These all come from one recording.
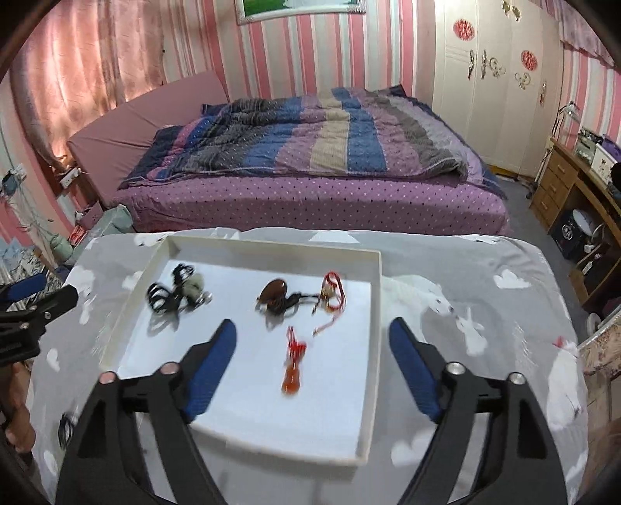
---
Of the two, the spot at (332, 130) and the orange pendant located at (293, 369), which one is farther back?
The spot at (332, 130).
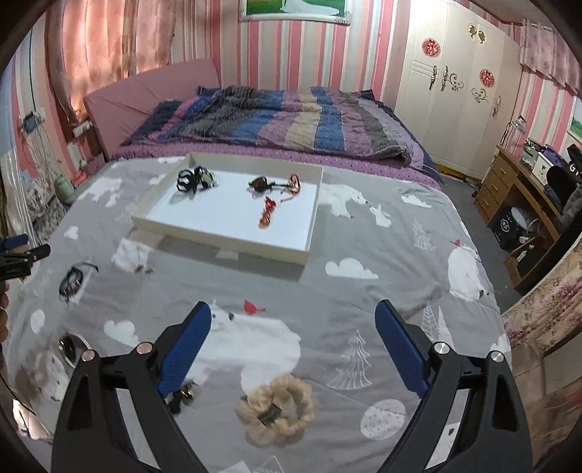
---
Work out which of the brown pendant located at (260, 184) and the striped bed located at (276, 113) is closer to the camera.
The brown pendant.
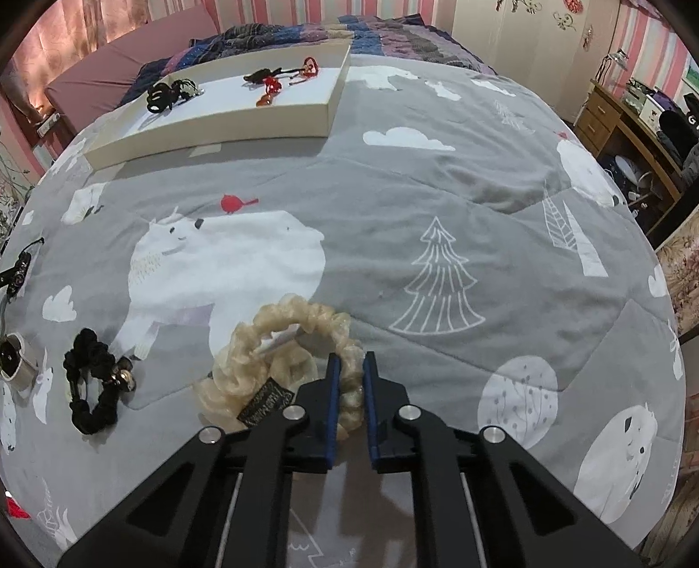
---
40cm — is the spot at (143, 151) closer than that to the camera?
Yes.
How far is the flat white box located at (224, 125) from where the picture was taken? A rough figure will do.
Around 20cm.
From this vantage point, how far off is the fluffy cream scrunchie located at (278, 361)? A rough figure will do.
Around 12cm.
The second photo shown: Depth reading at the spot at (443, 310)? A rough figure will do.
Around 28cm.
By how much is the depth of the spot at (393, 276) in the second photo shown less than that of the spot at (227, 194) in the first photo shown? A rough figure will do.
67cm.
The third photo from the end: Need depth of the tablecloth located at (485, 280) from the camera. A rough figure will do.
Around 28cm.
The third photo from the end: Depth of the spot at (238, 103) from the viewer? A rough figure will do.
Around 150cm.
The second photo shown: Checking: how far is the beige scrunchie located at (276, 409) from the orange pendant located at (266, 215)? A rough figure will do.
Around 30cm.
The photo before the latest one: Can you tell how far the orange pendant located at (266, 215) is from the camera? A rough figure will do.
Around 39cm.
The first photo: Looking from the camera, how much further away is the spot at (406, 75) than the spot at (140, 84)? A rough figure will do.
Around 72cm.
